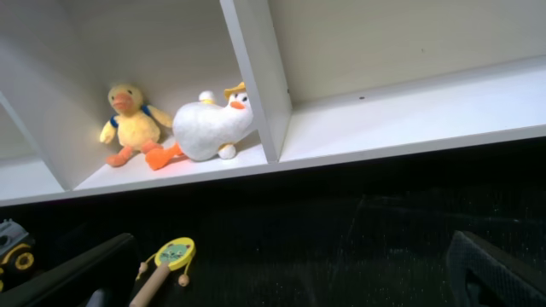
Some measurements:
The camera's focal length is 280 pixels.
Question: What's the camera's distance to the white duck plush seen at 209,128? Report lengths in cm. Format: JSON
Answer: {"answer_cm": 34.4}

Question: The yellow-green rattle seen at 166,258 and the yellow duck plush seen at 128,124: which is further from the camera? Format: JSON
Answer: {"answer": "yellow duck plush"}

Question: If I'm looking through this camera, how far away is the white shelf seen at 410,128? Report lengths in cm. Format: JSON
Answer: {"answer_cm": 31.2}

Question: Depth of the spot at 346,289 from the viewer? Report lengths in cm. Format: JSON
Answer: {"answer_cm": 25.9}

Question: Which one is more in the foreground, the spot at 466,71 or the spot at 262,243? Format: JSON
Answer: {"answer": "spot at 262,243"}

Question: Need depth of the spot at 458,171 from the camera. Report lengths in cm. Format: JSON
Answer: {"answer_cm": 35.9}

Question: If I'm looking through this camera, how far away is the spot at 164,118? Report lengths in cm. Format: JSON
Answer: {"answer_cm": 48.8}

